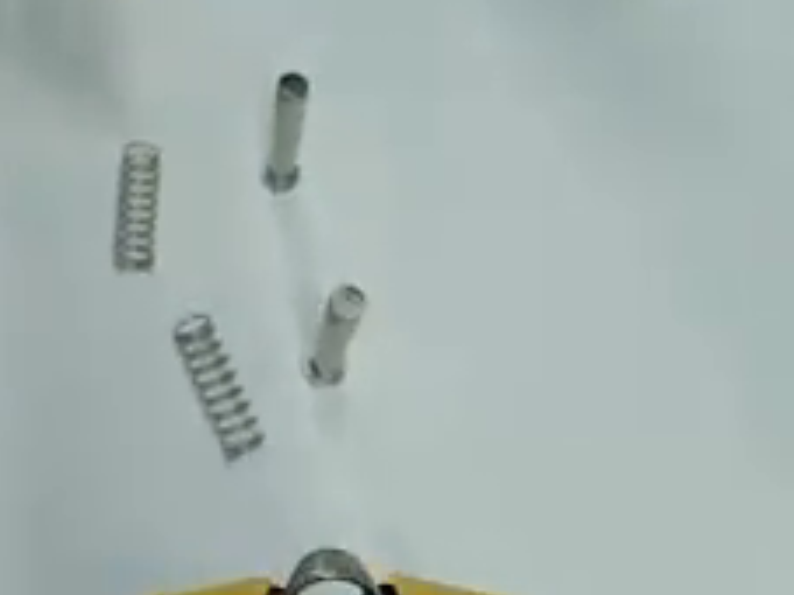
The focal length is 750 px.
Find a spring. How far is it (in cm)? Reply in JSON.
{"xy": [201, 348], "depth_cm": 27.1}
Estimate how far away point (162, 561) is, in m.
0.234
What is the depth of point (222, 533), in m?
0.241
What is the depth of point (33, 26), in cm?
33.9
